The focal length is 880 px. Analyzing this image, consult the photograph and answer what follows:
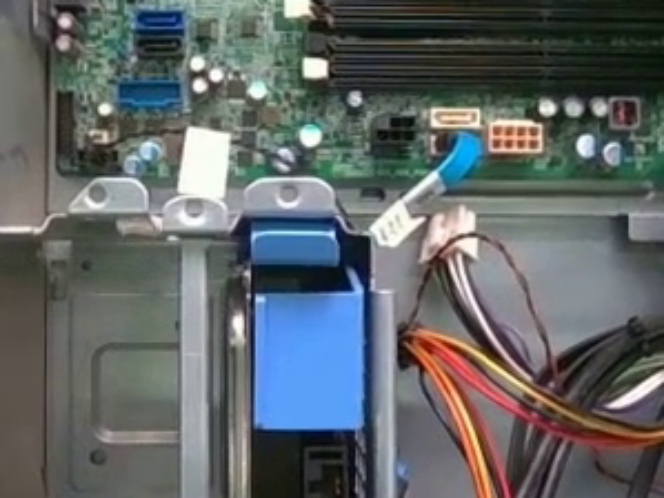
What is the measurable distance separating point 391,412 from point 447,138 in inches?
5.69

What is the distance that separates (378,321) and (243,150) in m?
0.14

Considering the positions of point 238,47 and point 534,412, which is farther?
point 238,47

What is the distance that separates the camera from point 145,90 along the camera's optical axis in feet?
1.00

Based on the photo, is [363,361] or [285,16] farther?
[285,16]

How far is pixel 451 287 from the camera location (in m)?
0.31

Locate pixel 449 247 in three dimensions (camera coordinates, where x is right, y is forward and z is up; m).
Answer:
(0.041, 0.311, 0.001)

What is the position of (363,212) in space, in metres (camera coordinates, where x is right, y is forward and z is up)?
(0.011, 0.322, 0.013)

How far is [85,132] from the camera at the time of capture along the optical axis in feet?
1.00

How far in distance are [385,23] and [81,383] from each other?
17.0 centimetres

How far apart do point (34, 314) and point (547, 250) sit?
18.6 cm

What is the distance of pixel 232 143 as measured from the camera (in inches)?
12.18

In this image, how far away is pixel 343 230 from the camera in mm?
173

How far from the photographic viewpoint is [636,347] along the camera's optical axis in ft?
0.92

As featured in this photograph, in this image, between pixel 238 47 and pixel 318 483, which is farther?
pixel 238 47

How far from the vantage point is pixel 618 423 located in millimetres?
257

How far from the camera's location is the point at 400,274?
323 mm
